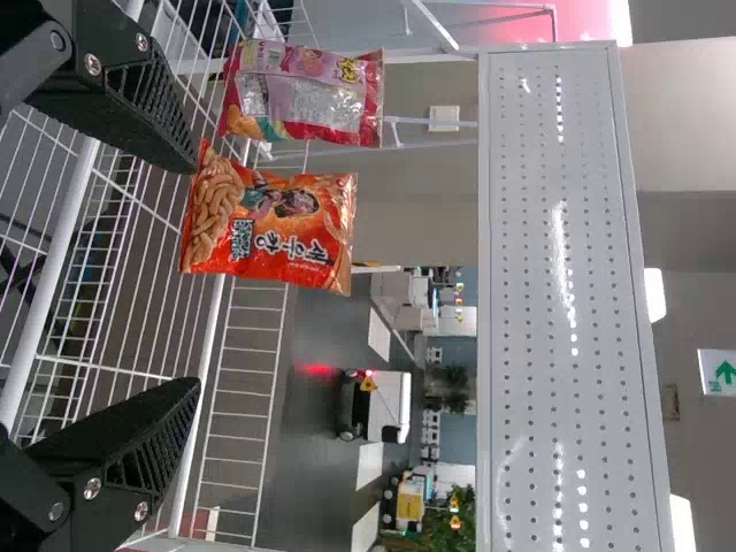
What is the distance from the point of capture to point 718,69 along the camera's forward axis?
1659 mm

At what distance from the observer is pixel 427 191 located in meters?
1.703

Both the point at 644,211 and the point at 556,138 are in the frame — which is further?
the point at 644,211

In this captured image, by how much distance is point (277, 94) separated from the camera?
600mm

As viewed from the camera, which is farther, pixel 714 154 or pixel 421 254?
pixel 421 254

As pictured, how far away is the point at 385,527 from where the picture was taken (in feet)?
23.199

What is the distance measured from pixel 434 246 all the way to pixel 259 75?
1.579 meters

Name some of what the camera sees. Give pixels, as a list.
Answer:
- green-arrow sign [721,373]

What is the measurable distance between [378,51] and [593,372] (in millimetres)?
529

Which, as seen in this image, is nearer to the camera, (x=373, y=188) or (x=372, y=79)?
(x=372, y=79)

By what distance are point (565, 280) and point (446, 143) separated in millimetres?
1169

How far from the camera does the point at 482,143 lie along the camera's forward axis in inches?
23.99

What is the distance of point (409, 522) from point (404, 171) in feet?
22.637

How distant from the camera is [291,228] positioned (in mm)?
561

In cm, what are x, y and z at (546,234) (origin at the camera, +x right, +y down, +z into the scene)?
(21.4, -4.9, 55.7)

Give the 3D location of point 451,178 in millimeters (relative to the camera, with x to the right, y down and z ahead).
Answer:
(293, -356, 1701)

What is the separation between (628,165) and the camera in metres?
0.570

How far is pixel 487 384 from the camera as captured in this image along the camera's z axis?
511mm
